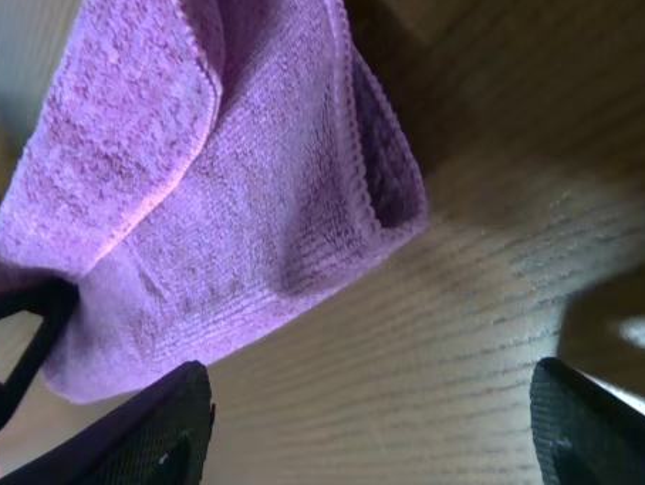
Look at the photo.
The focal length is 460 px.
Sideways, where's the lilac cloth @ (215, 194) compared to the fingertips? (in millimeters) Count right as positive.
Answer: -50
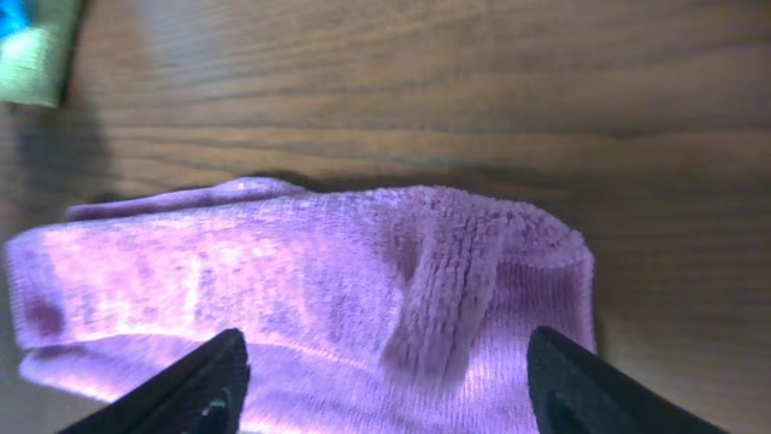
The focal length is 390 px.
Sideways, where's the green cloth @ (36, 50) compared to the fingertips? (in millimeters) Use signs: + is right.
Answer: -249
